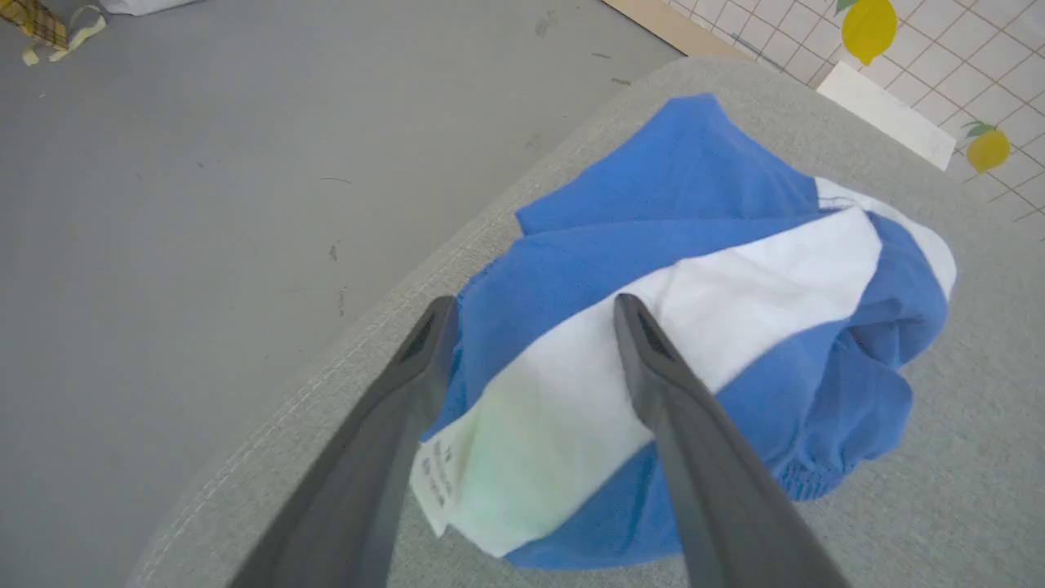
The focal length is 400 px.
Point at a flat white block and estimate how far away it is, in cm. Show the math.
Pixel: (886, 113)
Edge pixels: (828, 75), (952, 153)
Size in pixels = sqrt((952 - 828)^2 + (153 - 75)^2) = 146 px
True size: about 22.2 cm
Depth = focal length * true size / size in pixels = 400 * 22.2 / 146 = 60.8 cm
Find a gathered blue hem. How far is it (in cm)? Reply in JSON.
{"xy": [805, 483], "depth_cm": 14.3}
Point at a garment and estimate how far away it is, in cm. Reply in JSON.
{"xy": [695, 244], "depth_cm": 13.3}
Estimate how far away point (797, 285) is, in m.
0.135
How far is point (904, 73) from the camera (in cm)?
57.8
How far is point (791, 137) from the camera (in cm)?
26.5
